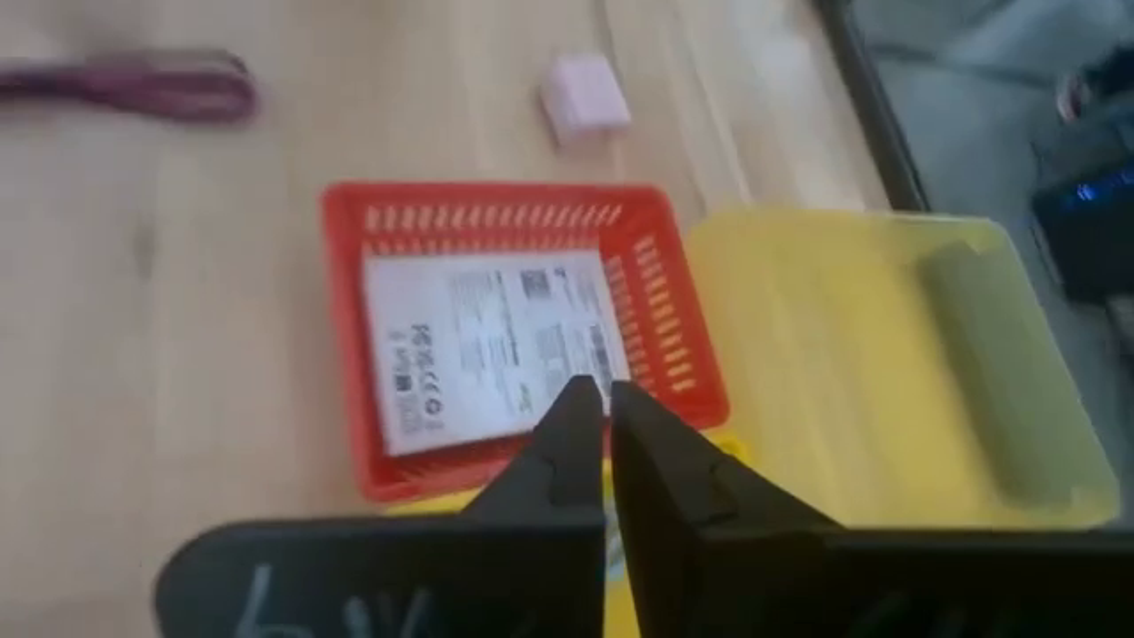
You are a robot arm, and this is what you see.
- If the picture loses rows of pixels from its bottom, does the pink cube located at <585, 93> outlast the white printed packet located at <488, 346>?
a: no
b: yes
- b
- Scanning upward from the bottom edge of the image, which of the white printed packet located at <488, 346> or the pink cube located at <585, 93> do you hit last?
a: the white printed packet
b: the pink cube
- b
